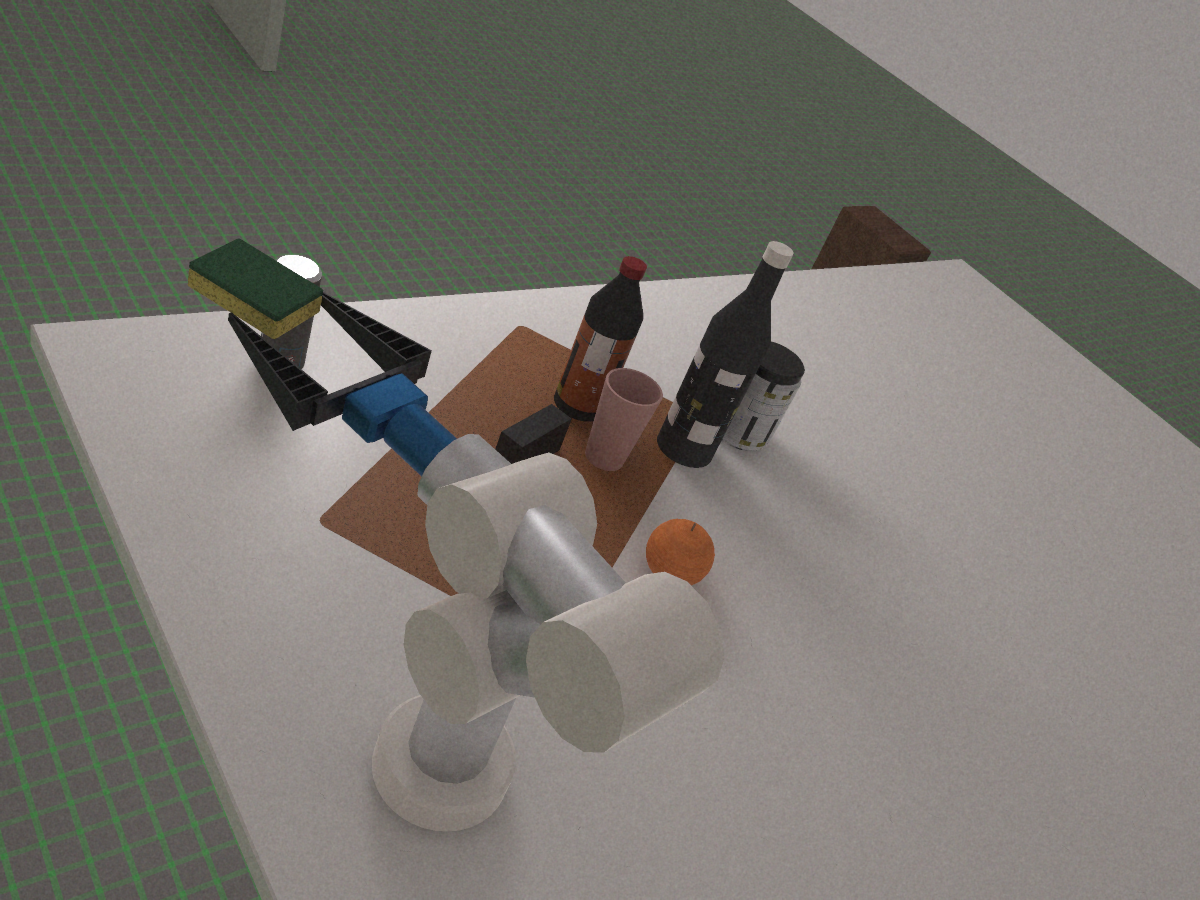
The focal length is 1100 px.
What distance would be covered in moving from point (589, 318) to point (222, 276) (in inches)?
19.24

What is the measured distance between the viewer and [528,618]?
0.768 m

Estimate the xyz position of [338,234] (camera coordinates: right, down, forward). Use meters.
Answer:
(-0.710, -0.585, 2.987)

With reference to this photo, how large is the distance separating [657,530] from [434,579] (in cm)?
24.8

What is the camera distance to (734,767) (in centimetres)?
104.3

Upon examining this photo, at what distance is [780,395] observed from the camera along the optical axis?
1390 mm

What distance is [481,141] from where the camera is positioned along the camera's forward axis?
3.724 m

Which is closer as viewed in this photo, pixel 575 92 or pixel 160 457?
pixel 160 457

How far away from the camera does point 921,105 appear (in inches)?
228.05

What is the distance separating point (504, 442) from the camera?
1238mm

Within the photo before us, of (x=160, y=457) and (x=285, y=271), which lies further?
(x=160, y=457)

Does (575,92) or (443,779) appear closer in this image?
(443,779)

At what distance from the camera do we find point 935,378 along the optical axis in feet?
5.856

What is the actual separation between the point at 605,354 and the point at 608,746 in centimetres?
70.4

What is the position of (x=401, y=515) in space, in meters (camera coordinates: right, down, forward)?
(-0.209, 0.069, 1.155)

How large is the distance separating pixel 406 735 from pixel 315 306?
377 millimetres

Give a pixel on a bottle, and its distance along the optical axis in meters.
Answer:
[602, 341], 1.312 meters

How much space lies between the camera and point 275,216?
9.690 ft
